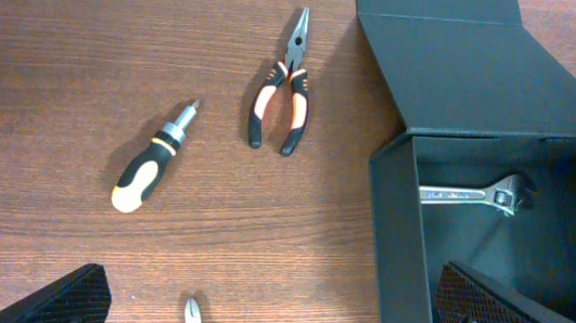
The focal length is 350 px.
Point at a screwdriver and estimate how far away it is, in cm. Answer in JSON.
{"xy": [142, 173], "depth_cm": 29.1}
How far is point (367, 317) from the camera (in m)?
0.313
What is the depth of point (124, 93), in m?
0.338
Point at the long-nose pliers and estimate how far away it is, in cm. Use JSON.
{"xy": [285, 70], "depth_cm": 34.7}
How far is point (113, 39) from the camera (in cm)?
35.1
